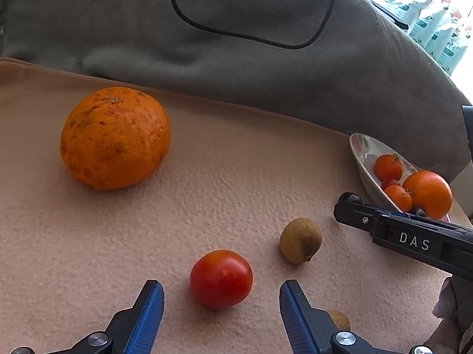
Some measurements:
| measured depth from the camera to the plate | 32.4 cm |
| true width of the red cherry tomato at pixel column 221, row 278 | 3.1 cm |
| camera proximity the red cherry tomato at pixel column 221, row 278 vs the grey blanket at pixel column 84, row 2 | the red cherry tomato |
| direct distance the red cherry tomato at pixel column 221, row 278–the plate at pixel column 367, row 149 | 30.3 cm |
